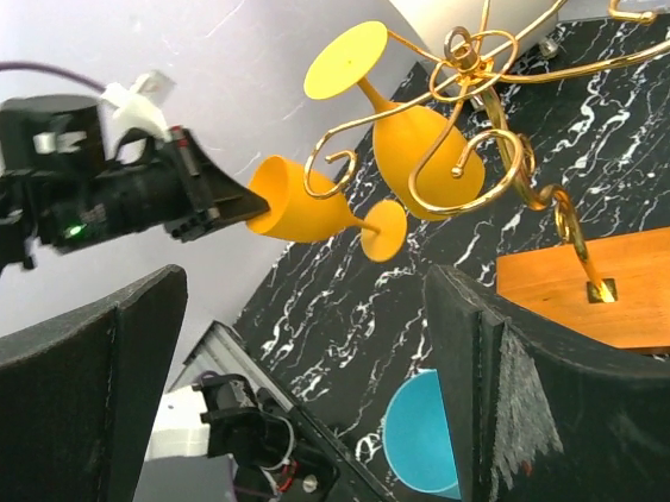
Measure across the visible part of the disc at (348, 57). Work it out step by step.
Actual span ≈ 7.4 cm
Endpoints: (309, 97), (382, 24)
Span in the image = √((382 - 309)² + (97 - 24)²) = 103 px
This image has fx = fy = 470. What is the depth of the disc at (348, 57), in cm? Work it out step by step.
Distance = focal length · actual span / span in the image = 470 · 7.4 / 103 = 33.8 cm
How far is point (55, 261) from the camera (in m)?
0.69
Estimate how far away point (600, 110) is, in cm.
59.9
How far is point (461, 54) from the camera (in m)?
0.28
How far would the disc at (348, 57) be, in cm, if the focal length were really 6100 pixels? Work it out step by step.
Distance = focal length · actual span / span in the image = 6100 · 7.4 / 103 = 438.3 cm
